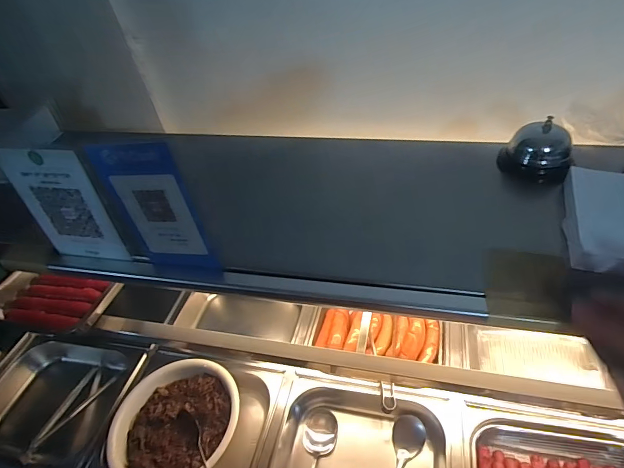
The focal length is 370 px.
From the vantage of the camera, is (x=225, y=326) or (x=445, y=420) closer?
(x=445, y=420)

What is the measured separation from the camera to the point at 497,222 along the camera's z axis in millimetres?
458

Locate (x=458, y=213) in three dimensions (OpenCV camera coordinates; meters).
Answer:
(0.192, -0.027, 0.482)

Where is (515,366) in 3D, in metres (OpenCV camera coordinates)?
(0.436, 0.284, 0.769)

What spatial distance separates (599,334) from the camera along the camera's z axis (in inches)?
9.09

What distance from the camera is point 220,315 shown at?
1.065m

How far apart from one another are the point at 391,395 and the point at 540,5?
739 mm

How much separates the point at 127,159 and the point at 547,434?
2.655 feet

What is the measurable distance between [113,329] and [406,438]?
1.921 feet

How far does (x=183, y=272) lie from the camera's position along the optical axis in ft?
1.296

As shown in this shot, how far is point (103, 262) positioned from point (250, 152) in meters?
0.222

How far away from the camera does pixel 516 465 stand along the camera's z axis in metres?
0.636

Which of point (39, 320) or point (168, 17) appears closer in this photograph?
point (39, 320)

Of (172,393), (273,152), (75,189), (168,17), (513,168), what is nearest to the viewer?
(75,189)

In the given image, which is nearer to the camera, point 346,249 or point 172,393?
point 346,249

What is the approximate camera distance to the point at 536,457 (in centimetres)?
63.4

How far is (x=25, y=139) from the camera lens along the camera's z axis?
0.511 m

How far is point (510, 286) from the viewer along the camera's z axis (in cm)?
31.8

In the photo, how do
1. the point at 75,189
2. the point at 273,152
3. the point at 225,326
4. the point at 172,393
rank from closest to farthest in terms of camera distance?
the point at 75,189
the point at 273,152
the point at 172,393
the point at 225,326

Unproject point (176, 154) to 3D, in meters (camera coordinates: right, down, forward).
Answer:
(-0.169, -0.099, 0.482)

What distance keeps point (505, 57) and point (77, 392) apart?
1.208 m

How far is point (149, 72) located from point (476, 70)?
2.076ft

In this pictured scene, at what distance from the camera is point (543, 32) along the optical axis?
2.024 ft
